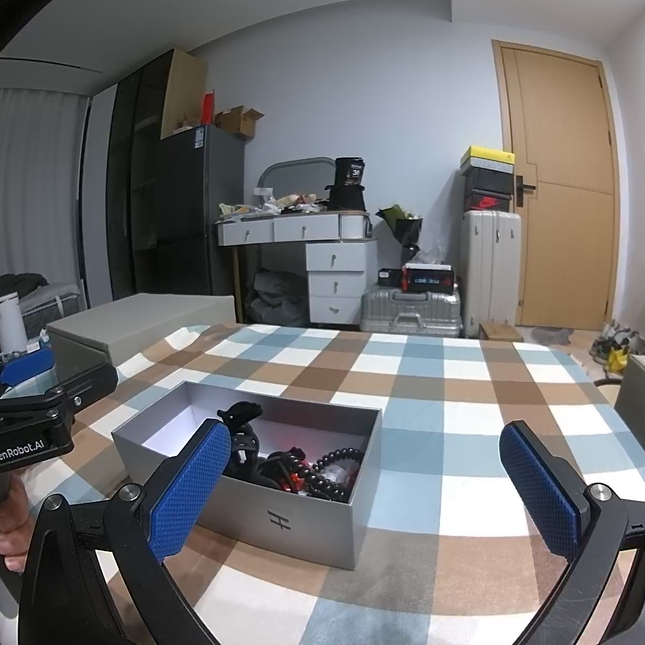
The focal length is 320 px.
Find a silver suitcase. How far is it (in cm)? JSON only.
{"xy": [388, 310], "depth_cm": 149.8}
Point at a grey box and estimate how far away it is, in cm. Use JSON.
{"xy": [315, 530], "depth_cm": 14.5}
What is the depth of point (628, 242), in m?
1.667
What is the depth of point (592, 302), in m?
1.900
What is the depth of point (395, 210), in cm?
176.7
